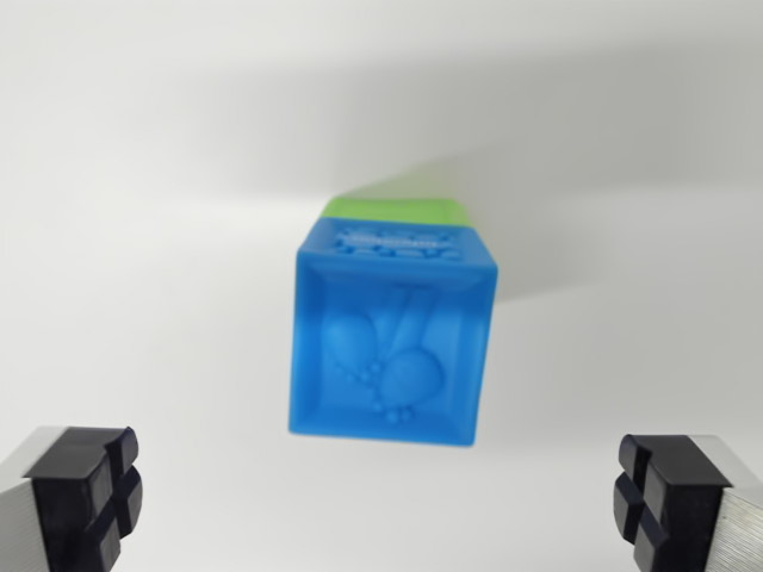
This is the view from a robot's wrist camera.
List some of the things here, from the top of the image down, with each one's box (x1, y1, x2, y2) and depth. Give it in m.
green block: [322, 198, 472, 226]; 0.238 m
blue block: [290, 217, 497, 446]; 0.165 m

